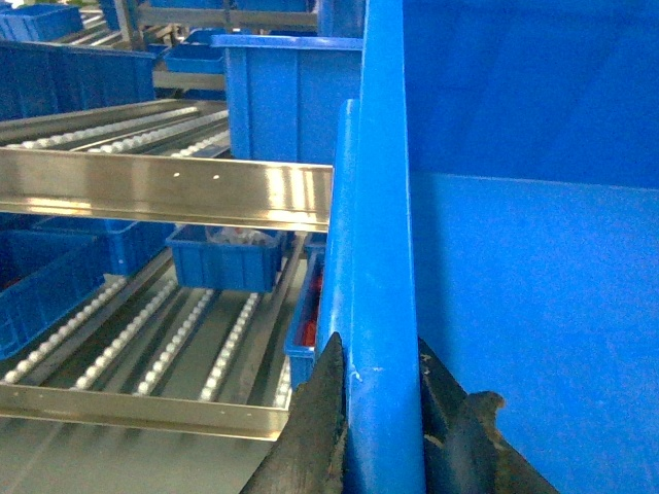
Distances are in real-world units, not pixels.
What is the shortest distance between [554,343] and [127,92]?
144.3 cm

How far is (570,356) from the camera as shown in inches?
10.14

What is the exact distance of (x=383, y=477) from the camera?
2.71 inches

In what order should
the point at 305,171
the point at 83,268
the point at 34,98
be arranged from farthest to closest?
1. the point at 83,268
2. the point at 34,98
3. the point at 305,171

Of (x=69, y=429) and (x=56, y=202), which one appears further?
(x=69, y=429)

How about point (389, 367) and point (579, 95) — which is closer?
point (389, 367)

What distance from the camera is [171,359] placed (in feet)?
3.76

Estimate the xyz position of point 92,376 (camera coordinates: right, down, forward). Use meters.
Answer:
(-0.654, 0.319, 1.100)

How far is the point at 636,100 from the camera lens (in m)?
0.25

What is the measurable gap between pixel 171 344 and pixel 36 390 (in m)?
0.33

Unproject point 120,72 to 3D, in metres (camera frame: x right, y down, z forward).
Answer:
(-0.670, -0.566, 1.276)

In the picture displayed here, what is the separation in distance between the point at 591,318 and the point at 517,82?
0.517 feet

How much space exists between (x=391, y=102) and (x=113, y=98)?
139.9 centimetres

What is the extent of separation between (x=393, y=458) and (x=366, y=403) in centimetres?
1.0

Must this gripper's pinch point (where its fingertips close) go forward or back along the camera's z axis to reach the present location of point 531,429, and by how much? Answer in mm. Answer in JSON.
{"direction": "forward", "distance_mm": 125}

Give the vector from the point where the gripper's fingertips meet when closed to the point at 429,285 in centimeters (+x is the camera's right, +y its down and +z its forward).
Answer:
(4.7, -0.4, 15.8)

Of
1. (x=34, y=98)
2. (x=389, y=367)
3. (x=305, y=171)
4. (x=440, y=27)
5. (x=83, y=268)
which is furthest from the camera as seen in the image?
(x=83, y=268)

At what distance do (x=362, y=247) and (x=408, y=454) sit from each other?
1.82 inches

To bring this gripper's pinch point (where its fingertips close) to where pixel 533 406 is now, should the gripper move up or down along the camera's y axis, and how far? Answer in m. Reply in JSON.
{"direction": "down", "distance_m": 0.064}

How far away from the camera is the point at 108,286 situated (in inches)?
58.36

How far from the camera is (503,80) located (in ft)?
0.80

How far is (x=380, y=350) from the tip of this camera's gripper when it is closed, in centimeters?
1.6

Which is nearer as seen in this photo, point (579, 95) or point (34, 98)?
point (579, 95)

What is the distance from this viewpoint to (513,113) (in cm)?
26.9

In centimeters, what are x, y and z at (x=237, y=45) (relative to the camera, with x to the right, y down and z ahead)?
(-12.6, -26.1, 51.5)

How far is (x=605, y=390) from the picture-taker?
24.6 cm

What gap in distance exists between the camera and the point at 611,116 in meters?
0.27
